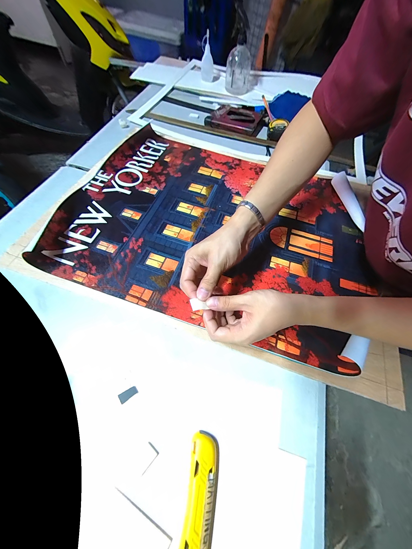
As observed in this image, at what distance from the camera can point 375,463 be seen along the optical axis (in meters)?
0.779

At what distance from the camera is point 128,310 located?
332 mm

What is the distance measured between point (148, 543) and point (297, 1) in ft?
9.190

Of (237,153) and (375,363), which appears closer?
(375,363)

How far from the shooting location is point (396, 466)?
776mm

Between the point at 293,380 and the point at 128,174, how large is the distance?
0.581 meters

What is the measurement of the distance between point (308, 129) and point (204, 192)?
250 millimetres

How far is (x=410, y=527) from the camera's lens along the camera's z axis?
687mm

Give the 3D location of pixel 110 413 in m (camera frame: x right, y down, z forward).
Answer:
(-0.135, 0.198, 0.263)

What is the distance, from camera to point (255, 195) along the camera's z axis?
0.935 feet

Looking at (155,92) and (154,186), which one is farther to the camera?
(155,92)

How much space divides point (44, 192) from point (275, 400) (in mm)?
657

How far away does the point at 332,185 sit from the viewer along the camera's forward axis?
19.31 inches

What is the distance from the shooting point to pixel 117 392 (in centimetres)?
27.6

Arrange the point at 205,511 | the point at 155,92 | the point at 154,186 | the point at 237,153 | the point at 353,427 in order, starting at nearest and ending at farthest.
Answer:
the point at 205,511 → the point at 154,186 → the point at 237,153 → the point at 155,92 → the point at 353,427

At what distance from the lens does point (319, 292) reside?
1.166ft

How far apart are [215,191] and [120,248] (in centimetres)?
27.1

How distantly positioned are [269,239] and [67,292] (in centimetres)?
41.2

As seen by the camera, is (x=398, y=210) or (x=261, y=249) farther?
(x=261, y=249)

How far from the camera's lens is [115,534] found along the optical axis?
0.686ft

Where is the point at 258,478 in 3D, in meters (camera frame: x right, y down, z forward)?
(0.070, 0.270, 0.234)

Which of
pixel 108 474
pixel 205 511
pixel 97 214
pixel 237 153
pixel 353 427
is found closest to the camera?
pixel 205 511

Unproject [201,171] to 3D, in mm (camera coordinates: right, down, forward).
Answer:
(-9, -276, 519)
